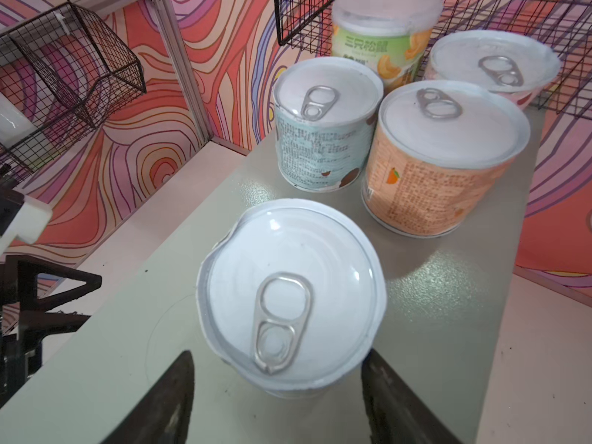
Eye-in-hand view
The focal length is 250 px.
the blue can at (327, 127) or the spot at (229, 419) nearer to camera The spot at (229, 419)
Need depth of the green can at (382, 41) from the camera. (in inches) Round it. 7 inches
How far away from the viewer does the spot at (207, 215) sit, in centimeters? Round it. 19 centimeters
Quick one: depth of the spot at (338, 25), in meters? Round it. 0.19 meters
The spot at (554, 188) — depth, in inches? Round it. 18 inches
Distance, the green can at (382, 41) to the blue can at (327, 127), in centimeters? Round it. 8 centimeters
